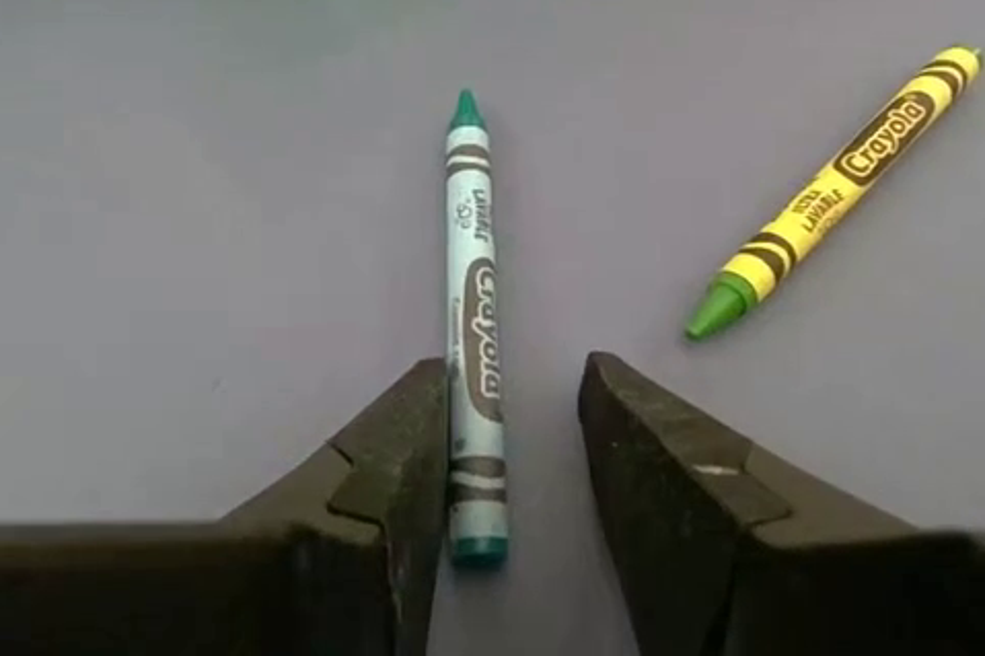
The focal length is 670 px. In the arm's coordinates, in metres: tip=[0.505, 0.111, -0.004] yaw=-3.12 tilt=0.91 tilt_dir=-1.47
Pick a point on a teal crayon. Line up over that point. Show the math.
Teal crayon: pixel (471, 307)
Spot straight below the gripper: (522, 396)
Gap right in the picture ≈ -0.008 m
Gap up in the picture ≈ 0.013 m
Picture right, in the arm's axes = (cos(yaw), sin(yaw)) = (cos(-3.12), sin(-3.12)) = (-1.000, -0.022)
Picture up, in the arm's axes = (-sin(yaw), cos(yaw)) = (0.022, -1.000)
Move = gap right · picture right + gap up · picture up = -0.008 · (-1.000, -0.022) + 0.013 · (0.022, -1.000) = (0.008, -0.013) m
Goal = tip + move = (0.505, 0.111) + (0.008, -0.013) = (0.513, 0.098) m
Distance to move = √(0.008² + (-0.013)²) = 0.015 m
Lined up before the move (within 0.02 m)? 0.015 < 0.02, so yes
